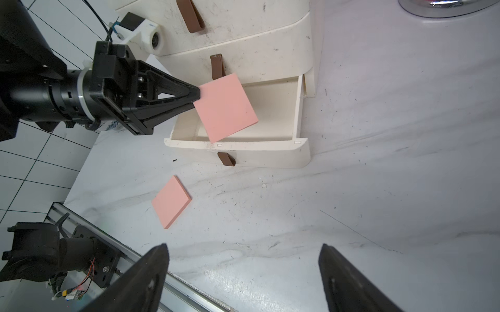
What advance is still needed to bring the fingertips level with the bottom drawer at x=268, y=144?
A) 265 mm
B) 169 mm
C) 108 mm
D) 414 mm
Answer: B
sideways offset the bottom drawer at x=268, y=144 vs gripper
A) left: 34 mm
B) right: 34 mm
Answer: B
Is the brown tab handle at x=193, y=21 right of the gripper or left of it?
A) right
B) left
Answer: B
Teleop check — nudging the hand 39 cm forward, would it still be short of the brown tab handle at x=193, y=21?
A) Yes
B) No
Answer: B
